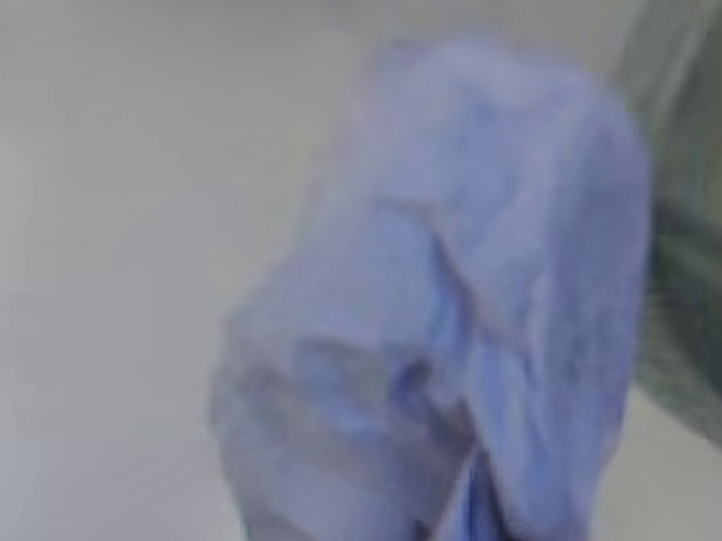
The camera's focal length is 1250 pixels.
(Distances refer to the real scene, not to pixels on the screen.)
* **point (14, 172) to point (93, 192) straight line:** 0.6 in
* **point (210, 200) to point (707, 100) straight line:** 4.3 in
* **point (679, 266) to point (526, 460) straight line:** 7.2 in
